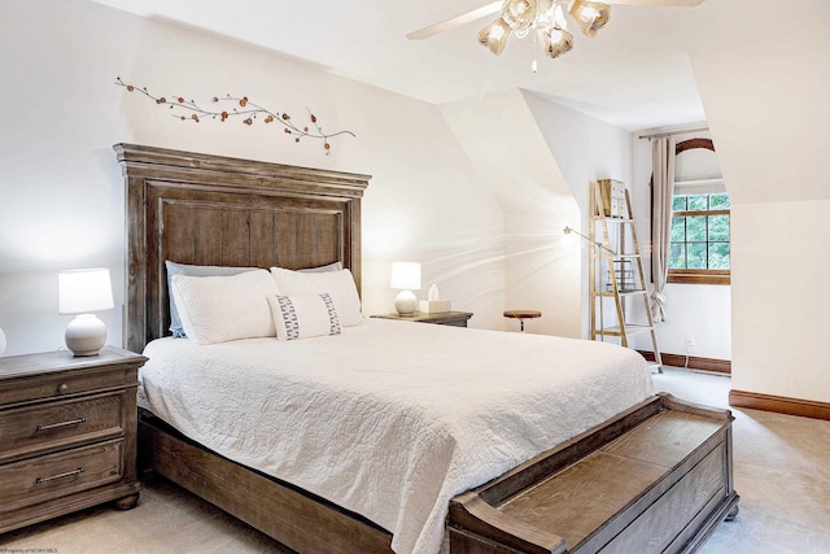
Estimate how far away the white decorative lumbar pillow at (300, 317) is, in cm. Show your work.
Endpoints: (272, 317), (338, 317)
Actual size ≈ 36.2 cm
Size in the image = 338 − 272 = 66 px
Focal length ≈ 560 px
Depth = focal length × actual size ÷ size in the image = 560 × 36.2 ÷ 66 = 307.2 cm
